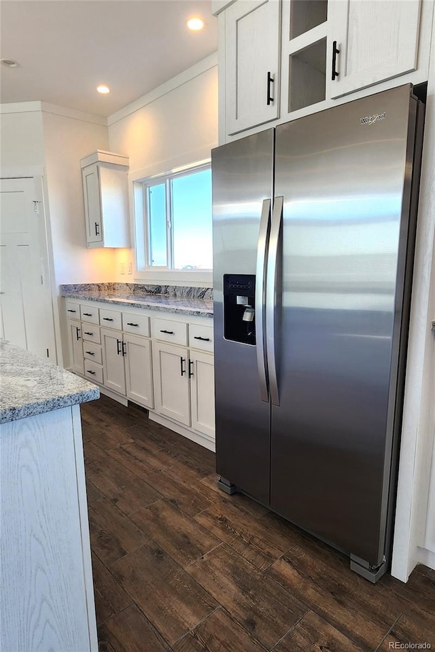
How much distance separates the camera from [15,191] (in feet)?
13.0

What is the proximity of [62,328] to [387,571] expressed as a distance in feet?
11.9

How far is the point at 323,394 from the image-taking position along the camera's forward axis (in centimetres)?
156

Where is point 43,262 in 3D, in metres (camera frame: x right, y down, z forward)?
(-1.82, -0.66, 4.02)

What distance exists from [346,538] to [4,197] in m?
4.23

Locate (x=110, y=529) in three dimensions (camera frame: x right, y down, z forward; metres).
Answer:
(-0.52, 0.98, 1.86)

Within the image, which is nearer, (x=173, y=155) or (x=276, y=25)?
(x=276, y=25)

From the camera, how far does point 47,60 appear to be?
2.94m

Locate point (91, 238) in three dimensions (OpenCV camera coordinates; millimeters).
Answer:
(-1341, -936, 4105)

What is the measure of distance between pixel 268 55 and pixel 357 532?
2041mm

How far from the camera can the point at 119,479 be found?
2.29 metres

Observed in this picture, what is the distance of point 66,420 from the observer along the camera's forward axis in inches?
39.8

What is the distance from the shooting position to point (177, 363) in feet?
8.75

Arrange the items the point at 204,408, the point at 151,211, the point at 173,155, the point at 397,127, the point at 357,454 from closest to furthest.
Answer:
1. the point at 397,127
2. the point at 357,454
3. the point at 204,408
4. the point at 173,155
5. the point at 151,211

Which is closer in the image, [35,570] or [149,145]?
[35,570]

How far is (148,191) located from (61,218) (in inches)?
37.5

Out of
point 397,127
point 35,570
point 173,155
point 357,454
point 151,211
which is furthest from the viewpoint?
point 151,211

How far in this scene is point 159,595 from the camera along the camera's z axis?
149 cm

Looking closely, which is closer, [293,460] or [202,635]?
[202,635]

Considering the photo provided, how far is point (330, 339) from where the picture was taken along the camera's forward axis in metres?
1.50

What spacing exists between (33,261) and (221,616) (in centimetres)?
371

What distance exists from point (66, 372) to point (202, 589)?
1.04 metres

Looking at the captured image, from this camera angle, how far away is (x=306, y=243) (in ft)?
5.03
